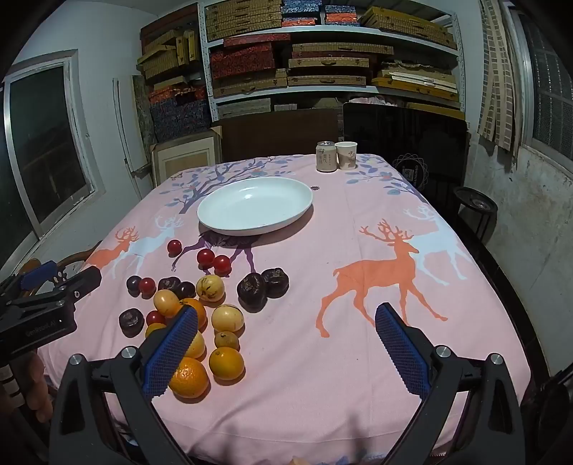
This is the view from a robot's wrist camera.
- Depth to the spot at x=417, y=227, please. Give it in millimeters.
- About 390 millimeters.
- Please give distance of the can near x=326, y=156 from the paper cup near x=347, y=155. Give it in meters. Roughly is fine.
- About 0.07 meters.
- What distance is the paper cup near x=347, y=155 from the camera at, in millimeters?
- About 632 millimeters.
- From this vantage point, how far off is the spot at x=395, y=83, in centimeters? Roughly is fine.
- About 104 centimeters.
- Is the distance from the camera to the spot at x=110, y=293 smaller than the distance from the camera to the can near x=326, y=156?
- Yes.
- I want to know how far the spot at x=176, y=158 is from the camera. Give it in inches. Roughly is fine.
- About 58 inches.
